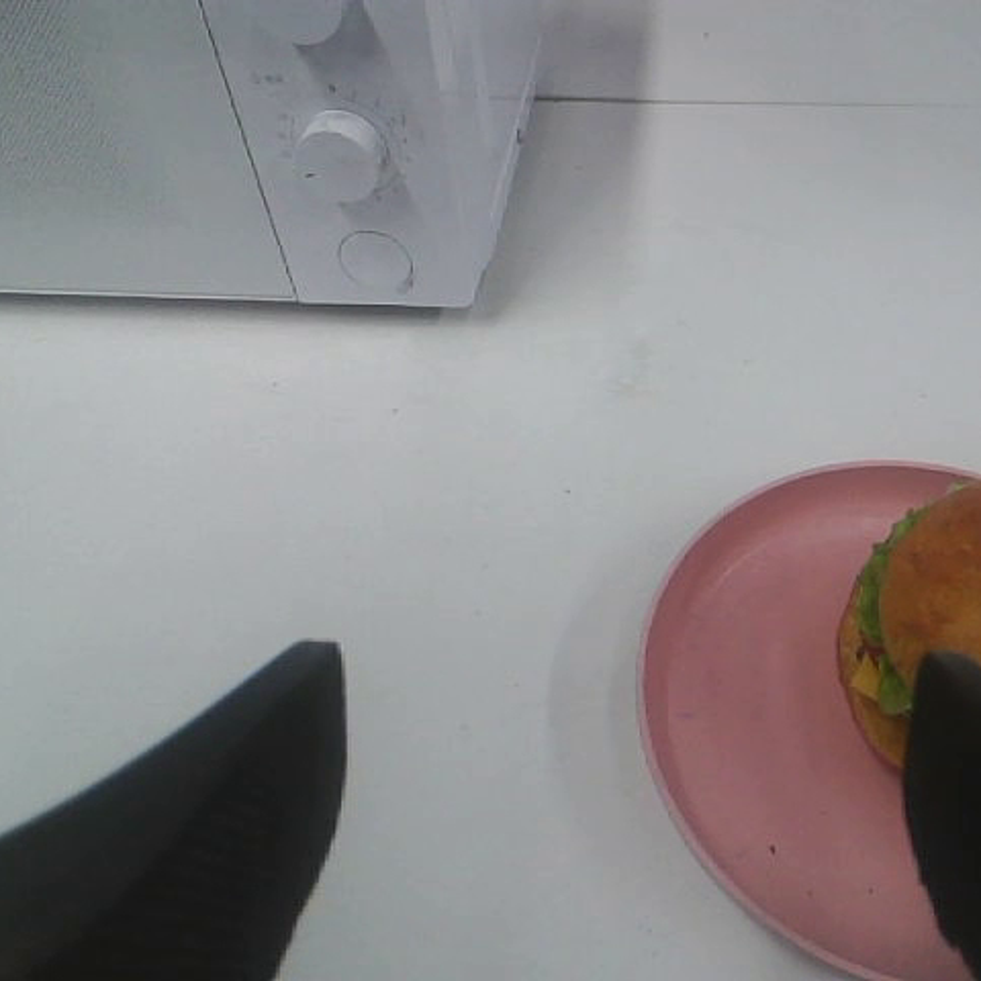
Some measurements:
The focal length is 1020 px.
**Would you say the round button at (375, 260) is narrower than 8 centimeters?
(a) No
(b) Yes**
b

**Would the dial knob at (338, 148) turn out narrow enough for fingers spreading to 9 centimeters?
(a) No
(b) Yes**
b

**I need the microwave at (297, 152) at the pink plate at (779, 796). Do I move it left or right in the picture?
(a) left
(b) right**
b

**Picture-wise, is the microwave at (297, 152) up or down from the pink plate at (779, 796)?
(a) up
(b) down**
a

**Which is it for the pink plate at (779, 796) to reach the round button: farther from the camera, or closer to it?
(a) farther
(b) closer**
a

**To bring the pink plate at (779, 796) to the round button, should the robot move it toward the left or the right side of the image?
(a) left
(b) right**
a

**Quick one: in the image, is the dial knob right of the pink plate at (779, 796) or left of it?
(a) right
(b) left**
b

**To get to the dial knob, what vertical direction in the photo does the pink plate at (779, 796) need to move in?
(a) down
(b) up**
b

